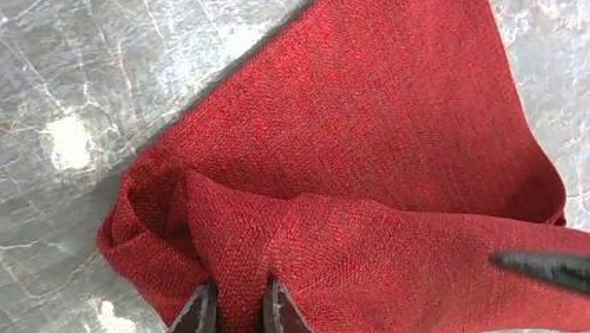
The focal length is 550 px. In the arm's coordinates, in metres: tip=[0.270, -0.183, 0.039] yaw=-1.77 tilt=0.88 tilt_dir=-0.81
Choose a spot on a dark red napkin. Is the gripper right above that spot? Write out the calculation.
Dark red napkin: at (358, 168)
Spot straight below the gripper: (185, 271)
Offset right in the picture ≈ 0.076 m
Offset up in the picture ≈ 0.029 m
Picture right, in the arm's axes = (cos(yaw), sin(yaw)) = (cos(-1.77), sin(-1.77)) = (-0.198, -0.980)
Picture up, in the arm's axes = (-sin(yaw), cos(yaw)) = (0.980, -0.198)
Move = offset right · picture right + offset up · picture up = 0.076 · (-0.198, -0.980) + 0.029 · (0.980, -0.198) = (0.013, -0.080) m
Goal = tip + move = (0.270, -0.183) + (0.013, -0.080) = (0.283, -0.263) m
Length of the move = √(0.013² + (-0.080)²) = 0.081 m
Lined up (within 0.02 m)? 0.081 ≥ 0.02, so no
